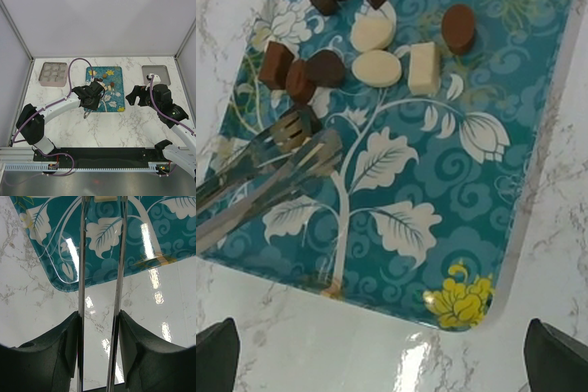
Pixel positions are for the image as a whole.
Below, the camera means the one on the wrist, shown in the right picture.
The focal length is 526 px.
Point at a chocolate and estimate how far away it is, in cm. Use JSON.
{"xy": [377, 68], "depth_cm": 39.7}
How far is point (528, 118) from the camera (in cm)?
36.3
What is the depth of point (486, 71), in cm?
38.0
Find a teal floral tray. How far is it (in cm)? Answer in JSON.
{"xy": [495, 141], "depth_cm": 36.9}
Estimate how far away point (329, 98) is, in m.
0.429
